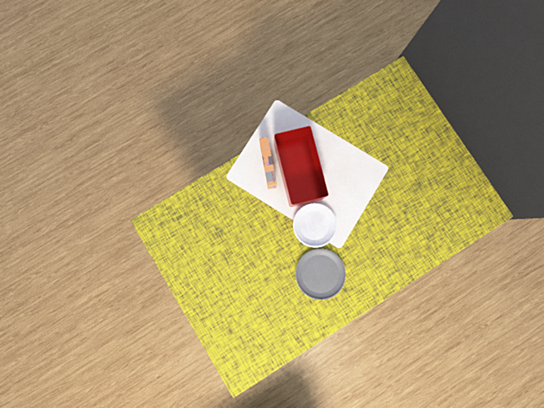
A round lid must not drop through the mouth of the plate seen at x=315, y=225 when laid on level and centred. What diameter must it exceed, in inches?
5.2 inches

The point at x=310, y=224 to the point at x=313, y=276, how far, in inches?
6.5 inches

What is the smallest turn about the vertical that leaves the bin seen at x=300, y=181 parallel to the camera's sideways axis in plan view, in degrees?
76°

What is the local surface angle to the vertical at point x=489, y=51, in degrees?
0°

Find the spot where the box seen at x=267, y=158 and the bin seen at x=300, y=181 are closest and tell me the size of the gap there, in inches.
0.7 inches

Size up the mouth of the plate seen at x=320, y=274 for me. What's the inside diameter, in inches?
6.0 inches

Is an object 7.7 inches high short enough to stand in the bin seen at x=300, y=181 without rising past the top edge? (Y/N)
N

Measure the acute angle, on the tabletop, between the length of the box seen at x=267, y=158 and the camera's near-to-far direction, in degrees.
13°

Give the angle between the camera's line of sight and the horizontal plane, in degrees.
85°

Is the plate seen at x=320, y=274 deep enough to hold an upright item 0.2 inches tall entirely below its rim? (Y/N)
Y

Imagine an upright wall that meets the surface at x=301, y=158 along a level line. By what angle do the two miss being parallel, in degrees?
90°

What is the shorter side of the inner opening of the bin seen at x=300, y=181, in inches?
4.4 inches

